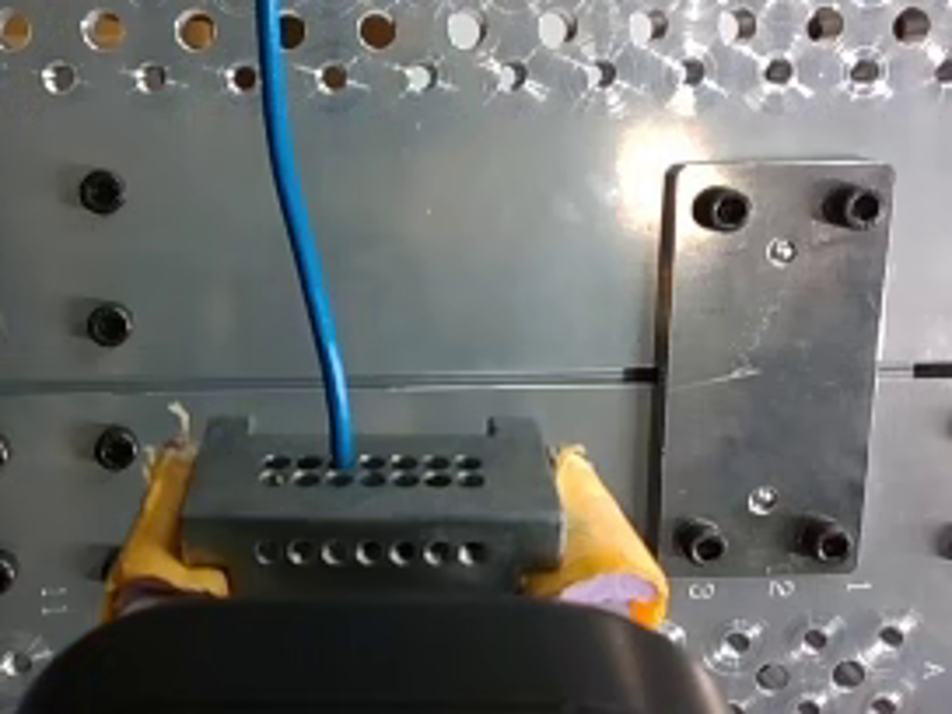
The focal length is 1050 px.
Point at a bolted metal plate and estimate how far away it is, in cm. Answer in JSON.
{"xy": [771, 365], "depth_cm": 24.9}
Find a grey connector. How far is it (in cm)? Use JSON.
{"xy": [432, 491], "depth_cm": 11.5}
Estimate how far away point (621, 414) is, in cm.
25.5
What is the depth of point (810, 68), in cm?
23.9
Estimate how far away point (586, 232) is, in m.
0.24
